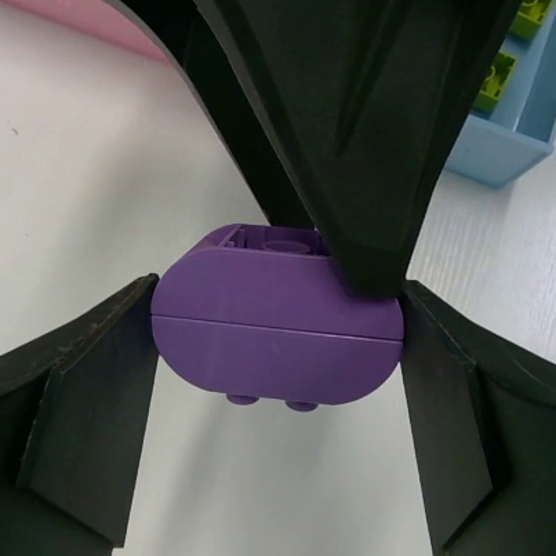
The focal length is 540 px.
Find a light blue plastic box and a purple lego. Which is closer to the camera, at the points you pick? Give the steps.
Light blue plastic box: pixel (501, 142), depth ≈ 27.9 cm
Purple lego: pixel (257, 318), depth ≈ 13.1 cm
Comparison: 13.1 < 27.9
Closer to the camera: purple lego
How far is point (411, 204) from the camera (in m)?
0.117
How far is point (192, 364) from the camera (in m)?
0.135
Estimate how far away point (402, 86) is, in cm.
11.2
